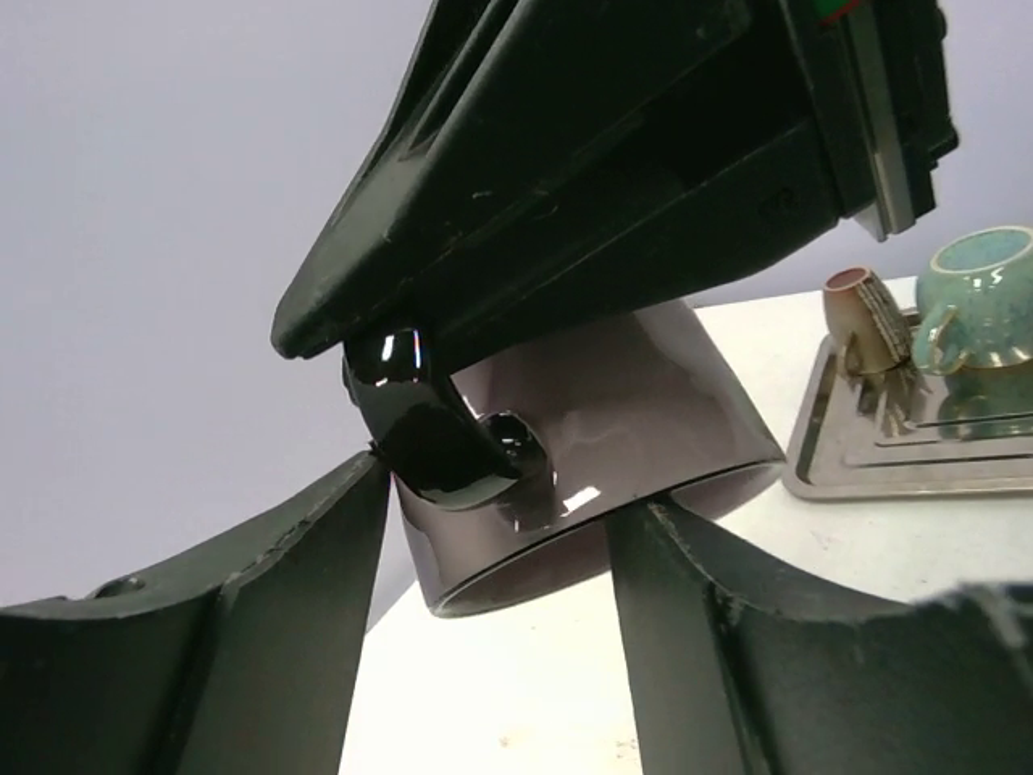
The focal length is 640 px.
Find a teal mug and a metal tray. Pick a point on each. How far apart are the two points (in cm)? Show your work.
Teal mug: pixel (974, 291), depth ≈ 48.1 cm
Metal tray: pixel (901, 431), depth ≈ 51.1 cm
Offset in the image plane ≈ 11.6 cm
Depth offset = 51.1 − 48.1 = 3.0 cm
Straight-line distance = √(offset in the image plane² + depth offset²) = √(11.6² + 3.0²) = 12.0 cm
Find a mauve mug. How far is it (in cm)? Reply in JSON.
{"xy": [636, 410], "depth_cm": 11.0}
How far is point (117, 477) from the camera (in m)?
0.552
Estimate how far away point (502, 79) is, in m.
0.072
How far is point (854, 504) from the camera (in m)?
0.477
